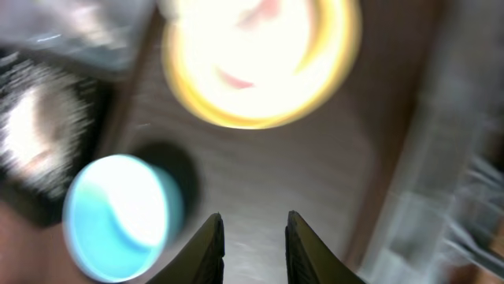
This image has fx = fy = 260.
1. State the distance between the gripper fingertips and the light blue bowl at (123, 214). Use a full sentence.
The gap from the gripper tips to the light blue bowl is around 262 mm.
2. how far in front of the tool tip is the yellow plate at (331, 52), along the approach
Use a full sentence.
The forward offset of the yellow plate from the gripper's fingertips along the tool axis is 182 mm.
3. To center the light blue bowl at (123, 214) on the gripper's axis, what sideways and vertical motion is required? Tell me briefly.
Shift 152 mm to the left and 134 mm down.
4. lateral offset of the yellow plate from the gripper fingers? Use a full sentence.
Lining my fingers up with the yellow plate takes a sideways move of 76 mm to the right.
